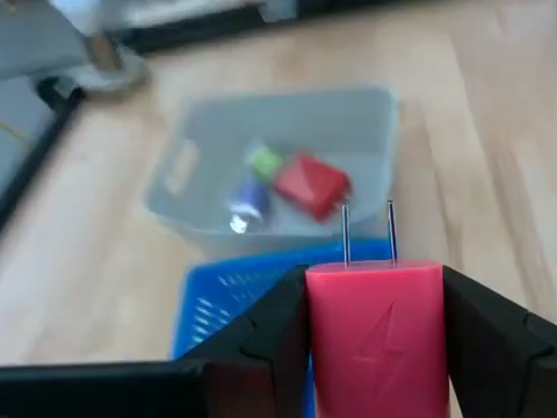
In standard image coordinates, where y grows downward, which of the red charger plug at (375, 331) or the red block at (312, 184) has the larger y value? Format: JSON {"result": "the red charger plug"}
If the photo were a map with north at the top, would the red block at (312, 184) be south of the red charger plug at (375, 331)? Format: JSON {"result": "no"}
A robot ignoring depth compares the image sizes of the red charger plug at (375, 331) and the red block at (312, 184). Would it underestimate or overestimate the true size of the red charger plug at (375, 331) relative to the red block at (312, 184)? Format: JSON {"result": "overestimate"}
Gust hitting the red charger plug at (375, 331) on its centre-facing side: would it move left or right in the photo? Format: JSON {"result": "right"}
